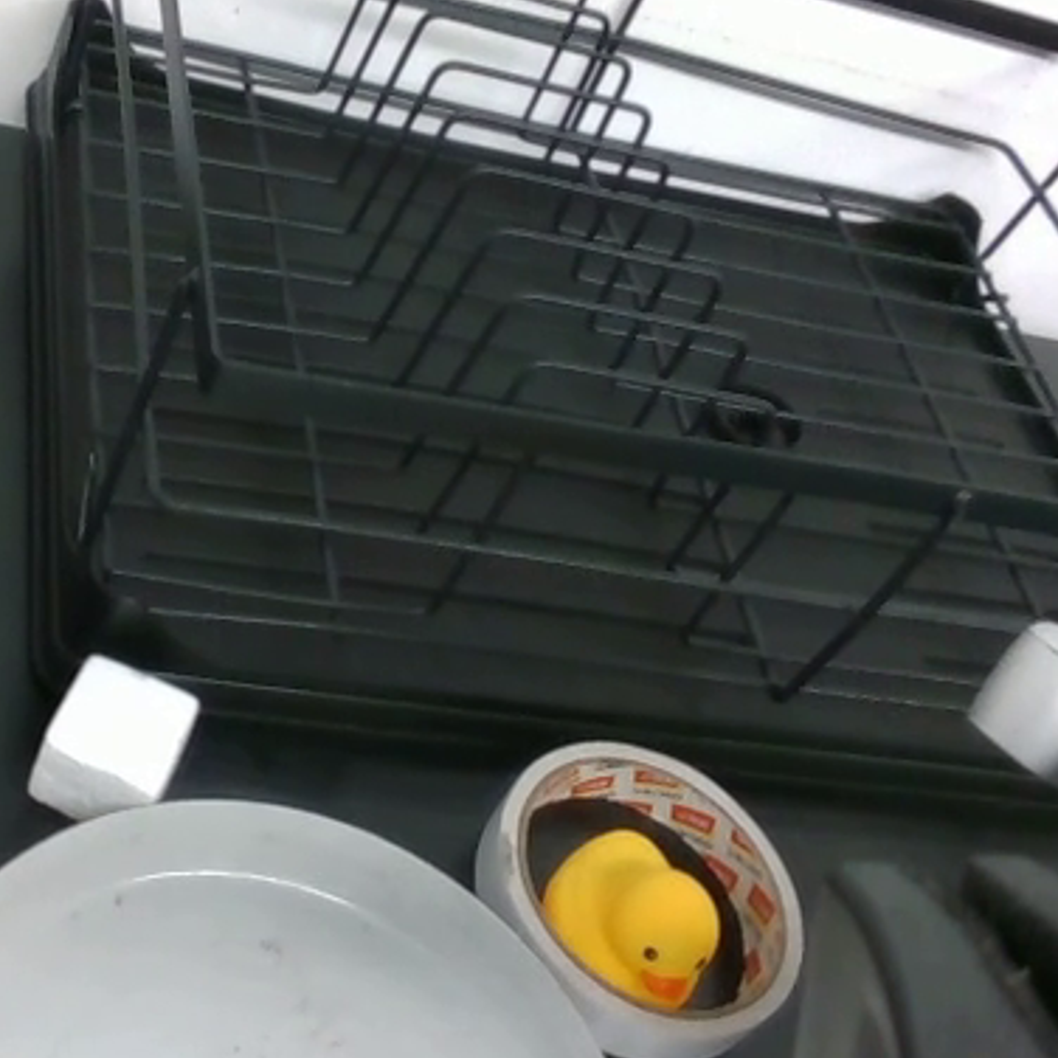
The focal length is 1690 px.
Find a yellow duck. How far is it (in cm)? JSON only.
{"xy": [626, 913], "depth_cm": 47.2}
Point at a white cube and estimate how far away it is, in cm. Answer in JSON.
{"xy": [119, 730], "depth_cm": 44.9}
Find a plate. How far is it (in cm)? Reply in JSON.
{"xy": [201, 1005], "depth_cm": 43.5}
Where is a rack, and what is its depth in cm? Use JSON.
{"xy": [364, 226], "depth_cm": 68.5}
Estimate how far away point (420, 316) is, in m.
0.656
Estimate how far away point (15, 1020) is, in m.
0.416
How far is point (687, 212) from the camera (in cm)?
76.6
